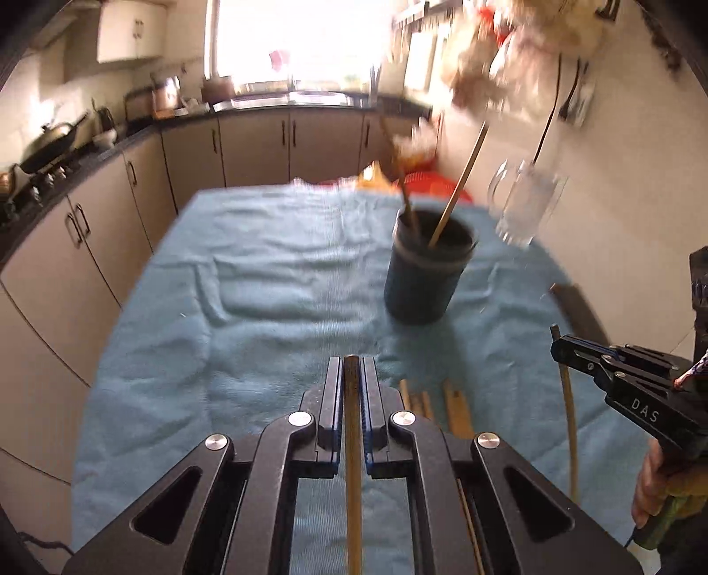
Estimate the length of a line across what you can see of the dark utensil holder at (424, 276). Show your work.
Actual span: about 7.1 cm
Opposite edges: (389, 262), (460, 274)
Span in the image = sqrt((460 - 389)^2 + (274 - 262)^2) = 72 px
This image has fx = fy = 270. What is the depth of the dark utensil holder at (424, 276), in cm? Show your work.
Distance = focal length * actual span / span in the image = 270 * 7.1 / 72 = 26.6 cm
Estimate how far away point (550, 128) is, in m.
0.466
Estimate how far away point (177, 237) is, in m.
0.356
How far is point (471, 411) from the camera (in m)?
0.225
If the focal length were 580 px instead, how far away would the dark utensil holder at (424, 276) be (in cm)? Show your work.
Distance = focal length * actual span / span in the image = 580 * 7.1 / 72 = 57.2 cm
